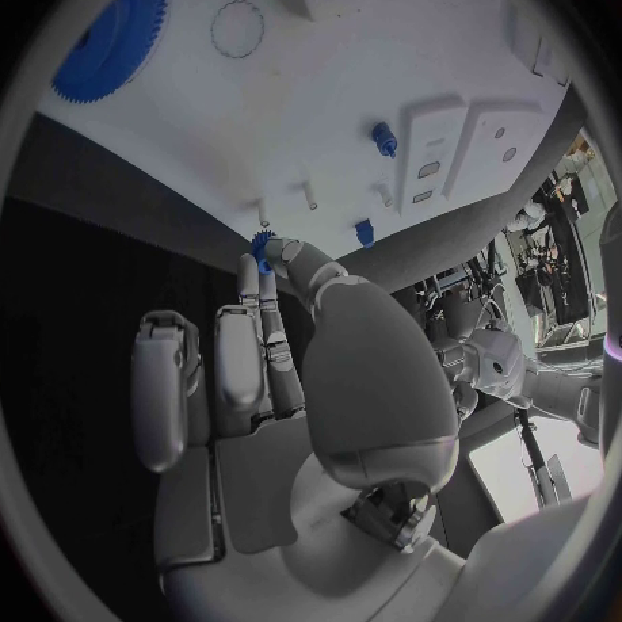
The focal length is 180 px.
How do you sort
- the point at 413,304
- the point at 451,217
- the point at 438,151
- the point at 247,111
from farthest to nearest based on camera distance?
the point at 413,304 → the point at 451,217 → the point at 438,151 → the point at 247,111

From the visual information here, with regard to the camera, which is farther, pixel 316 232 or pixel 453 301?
pixel 453 301

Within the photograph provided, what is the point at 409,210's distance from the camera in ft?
0.596

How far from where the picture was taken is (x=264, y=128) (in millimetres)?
81

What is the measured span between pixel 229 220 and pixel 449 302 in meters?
1.723

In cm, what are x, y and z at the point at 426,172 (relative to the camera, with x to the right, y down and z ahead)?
(10.5, -10.0, 12.8)

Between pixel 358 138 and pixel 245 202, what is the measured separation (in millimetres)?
90

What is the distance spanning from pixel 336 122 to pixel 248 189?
70 millimetres

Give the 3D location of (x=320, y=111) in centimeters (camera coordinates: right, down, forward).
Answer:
(0.6, -9.1, 8.0)

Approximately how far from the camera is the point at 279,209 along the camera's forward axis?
0.476 ft

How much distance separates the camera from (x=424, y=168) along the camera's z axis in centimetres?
12.4

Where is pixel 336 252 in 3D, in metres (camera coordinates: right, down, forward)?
(0.035, -0.064, 0.246)

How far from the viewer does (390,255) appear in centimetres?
32.6

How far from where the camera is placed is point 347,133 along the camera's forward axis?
9.6cm

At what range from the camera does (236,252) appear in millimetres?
185

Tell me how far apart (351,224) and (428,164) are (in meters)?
0.096

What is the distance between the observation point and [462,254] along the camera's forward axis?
17.32 inches

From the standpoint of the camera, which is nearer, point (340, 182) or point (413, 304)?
point (340, 182)

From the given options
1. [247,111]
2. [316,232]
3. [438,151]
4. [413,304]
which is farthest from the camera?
[413,304]

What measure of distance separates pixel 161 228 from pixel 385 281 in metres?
0.485

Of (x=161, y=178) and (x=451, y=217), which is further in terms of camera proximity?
(x=451, y=217)

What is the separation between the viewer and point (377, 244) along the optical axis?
26.9 cm
